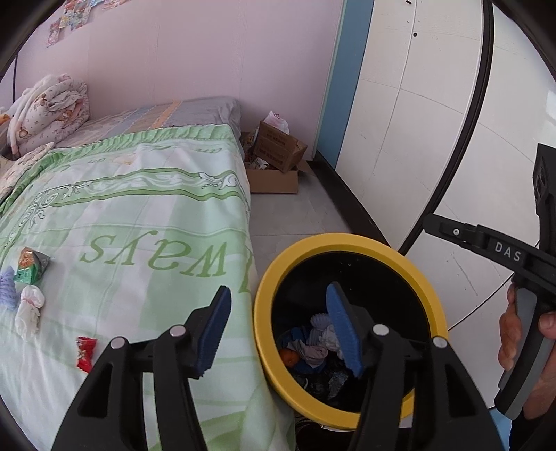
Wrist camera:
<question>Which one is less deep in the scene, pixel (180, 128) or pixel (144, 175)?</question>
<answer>pixel (144, 175)</answer>
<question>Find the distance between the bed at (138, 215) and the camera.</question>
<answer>~27.7cm</answer>
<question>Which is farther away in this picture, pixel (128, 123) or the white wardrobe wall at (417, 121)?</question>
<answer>pixel (128, 123)</answer>
